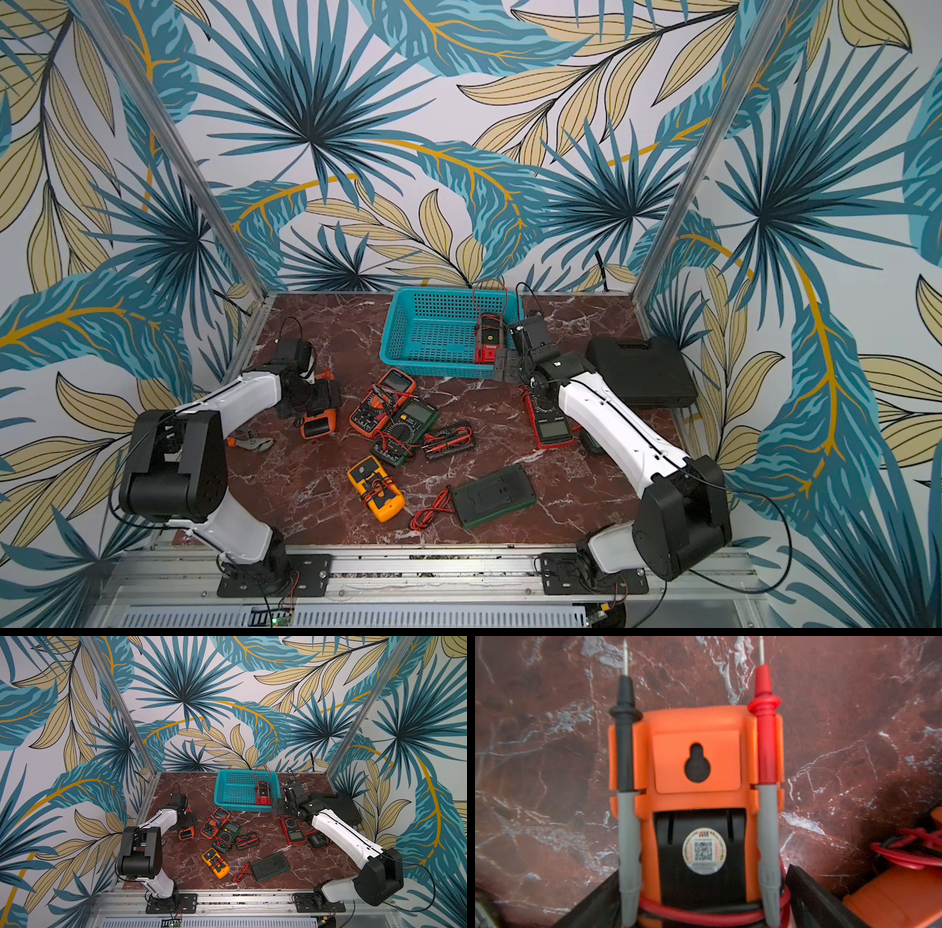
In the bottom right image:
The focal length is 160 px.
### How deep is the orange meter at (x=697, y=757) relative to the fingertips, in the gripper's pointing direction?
9mm

